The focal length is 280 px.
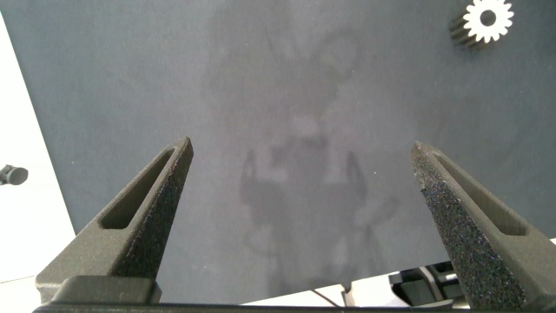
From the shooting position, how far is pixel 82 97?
0.311 metres

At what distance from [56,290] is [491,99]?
35.8cm

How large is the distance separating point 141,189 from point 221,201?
226 millimetres

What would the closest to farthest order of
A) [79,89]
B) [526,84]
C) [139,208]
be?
[139,208] → [526,84] → [79,89]

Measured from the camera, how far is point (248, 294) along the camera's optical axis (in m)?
0.322

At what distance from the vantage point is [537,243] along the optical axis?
0.245ft

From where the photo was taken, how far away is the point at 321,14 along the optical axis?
288 millimetres

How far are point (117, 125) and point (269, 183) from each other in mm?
181

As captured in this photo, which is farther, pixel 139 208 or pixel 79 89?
pixel 79 89

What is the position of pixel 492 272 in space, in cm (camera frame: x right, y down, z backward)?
(5.7, 3.1, -7.5)

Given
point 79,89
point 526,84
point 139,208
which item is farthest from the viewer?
point 79,89

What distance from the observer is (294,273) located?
1.037ft

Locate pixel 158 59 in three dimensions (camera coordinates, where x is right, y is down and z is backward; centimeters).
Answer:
(-12.9, -10.4, -30.3)

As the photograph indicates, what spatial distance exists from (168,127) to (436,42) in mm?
293

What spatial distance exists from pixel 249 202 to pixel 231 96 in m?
0.117

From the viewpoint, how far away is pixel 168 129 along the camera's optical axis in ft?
1.015

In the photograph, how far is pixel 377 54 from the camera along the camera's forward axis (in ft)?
0.945

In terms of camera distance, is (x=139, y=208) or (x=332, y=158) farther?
(x=332, y=158)

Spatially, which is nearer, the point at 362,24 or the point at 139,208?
the point at 139,208

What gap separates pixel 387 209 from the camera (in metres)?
0.302

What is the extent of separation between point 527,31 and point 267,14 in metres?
0.259

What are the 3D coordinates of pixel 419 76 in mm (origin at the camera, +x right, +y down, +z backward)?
(145, -81, -287)

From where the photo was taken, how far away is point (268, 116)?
30.2 centimetres
